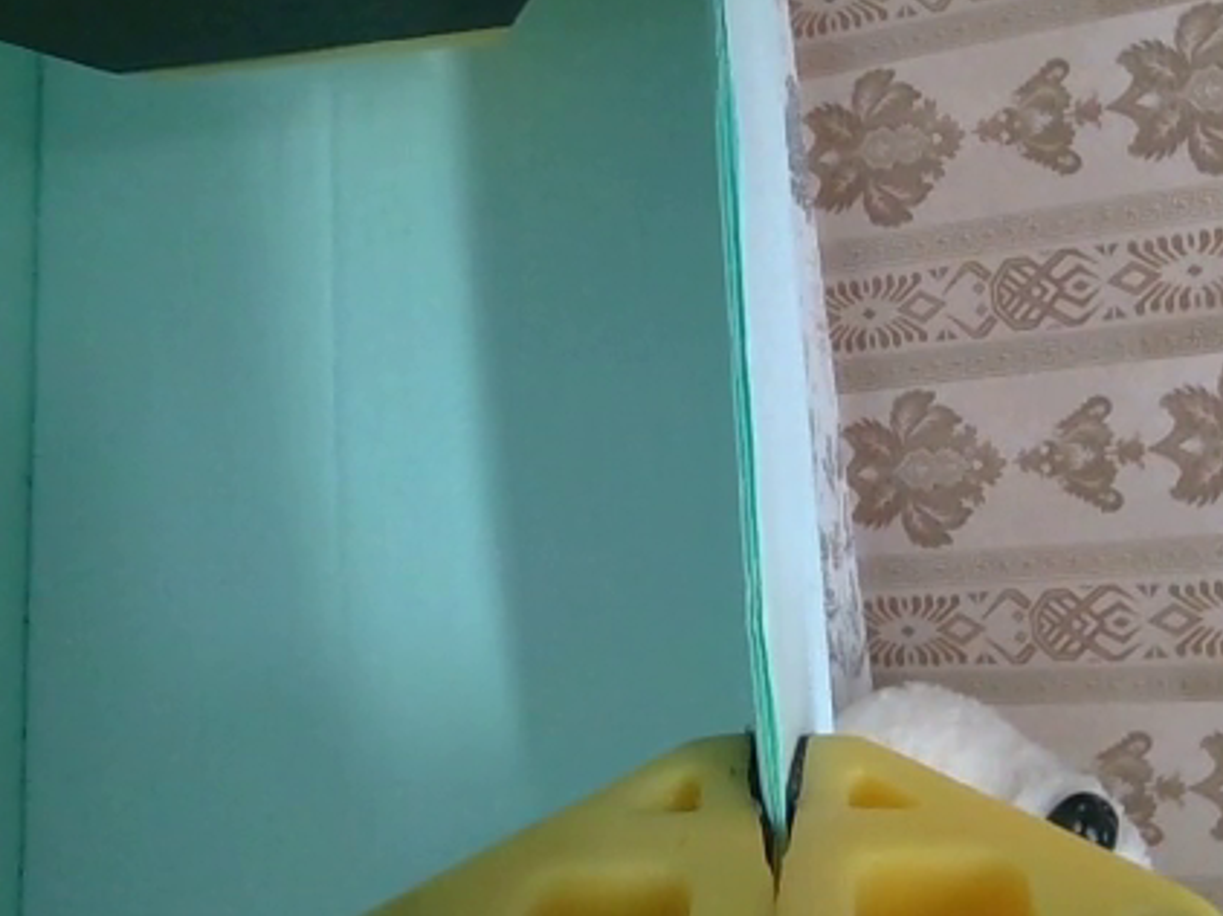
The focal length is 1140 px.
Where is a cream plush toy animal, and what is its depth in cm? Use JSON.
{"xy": [928, 726], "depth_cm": 35.1}
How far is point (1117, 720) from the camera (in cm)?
47.4
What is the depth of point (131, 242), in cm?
18.2
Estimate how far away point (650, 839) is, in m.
0.073
